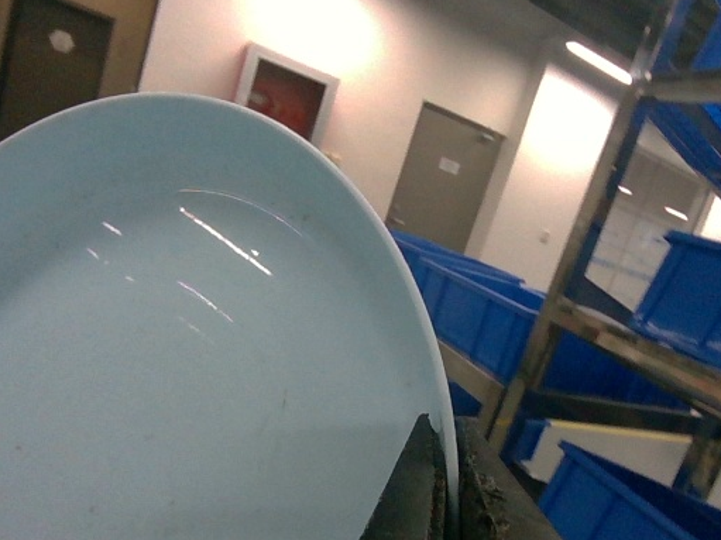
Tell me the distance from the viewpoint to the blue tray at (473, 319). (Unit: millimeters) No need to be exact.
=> Roughly 1374 mm.
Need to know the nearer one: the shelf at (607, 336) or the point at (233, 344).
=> The point at (233, 344).
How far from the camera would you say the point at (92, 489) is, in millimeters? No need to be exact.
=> Roughly 130 mm.
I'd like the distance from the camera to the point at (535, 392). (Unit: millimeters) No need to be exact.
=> Roughly 1087 mm.
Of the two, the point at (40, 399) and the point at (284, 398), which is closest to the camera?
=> The point at (284, 398).
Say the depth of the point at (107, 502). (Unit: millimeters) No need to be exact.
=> Roughly 127 mm.
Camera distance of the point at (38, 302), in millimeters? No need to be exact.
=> Roughly 154 mm.
